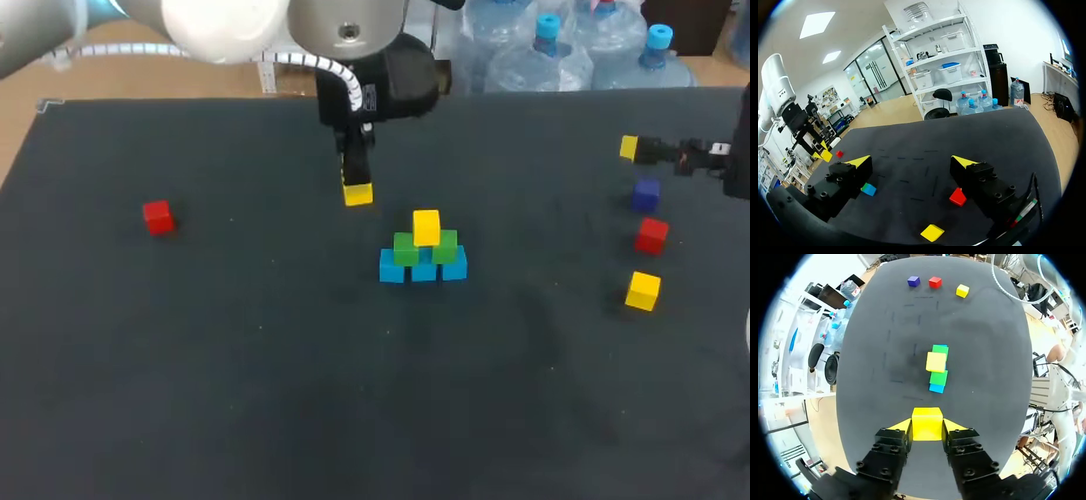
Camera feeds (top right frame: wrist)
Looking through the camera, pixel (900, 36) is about 116.8 cm away.
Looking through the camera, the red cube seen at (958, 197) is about 15.7 cm away.
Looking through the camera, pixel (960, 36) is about 85.3 cm away.
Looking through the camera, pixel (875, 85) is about 381.0 cm away.
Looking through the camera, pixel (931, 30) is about 127.5 cm away.
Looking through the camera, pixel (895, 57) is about 295.5 cm away.
